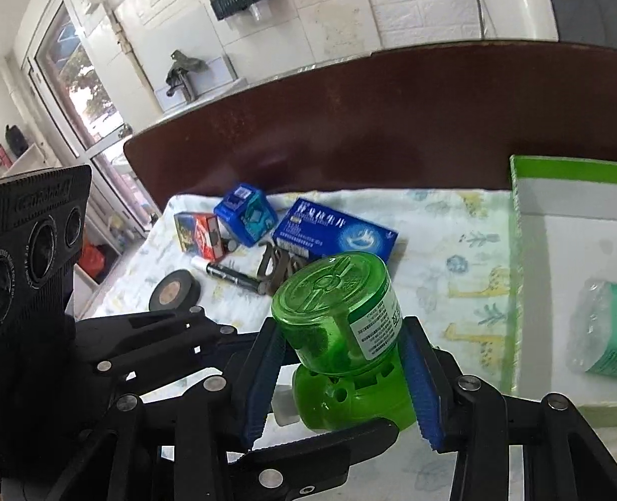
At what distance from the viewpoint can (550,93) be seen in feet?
0.548

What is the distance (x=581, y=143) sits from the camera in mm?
178

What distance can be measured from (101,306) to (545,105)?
641mm

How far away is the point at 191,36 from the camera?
29.75 inches

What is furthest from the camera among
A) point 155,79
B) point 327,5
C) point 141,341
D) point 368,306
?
point 155,79

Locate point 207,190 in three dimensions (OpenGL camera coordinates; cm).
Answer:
(-15.9, 9.2, -45.8)

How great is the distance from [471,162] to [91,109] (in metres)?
2.037

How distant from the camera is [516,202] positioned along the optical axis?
180 mm

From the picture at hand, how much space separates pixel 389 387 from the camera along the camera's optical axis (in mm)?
103

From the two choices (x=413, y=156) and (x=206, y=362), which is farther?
(x=413, y=156)

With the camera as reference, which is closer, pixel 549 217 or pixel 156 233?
pixel 549 217

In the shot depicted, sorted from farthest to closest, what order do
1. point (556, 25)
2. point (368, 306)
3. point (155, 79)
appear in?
point (155, 79)
point (556, 25)
point (368, 306)

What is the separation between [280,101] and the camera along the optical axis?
292mm

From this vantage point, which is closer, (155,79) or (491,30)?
(491,30)

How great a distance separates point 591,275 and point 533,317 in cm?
7.2

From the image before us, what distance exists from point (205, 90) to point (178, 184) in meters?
0.587

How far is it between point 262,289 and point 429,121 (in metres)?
0.226

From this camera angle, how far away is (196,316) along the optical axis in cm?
14.1

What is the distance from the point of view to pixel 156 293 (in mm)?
363

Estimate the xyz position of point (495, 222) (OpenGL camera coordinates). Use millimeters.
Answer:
(178, 26, -256)

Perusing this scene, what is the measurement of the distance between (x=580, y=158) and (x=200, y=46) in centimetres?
100.1

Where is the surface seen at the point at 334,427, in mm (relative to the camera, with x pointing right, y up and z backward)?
(8, -68, -105)

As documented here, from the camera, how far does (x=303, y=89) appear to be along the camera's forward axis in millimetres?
271
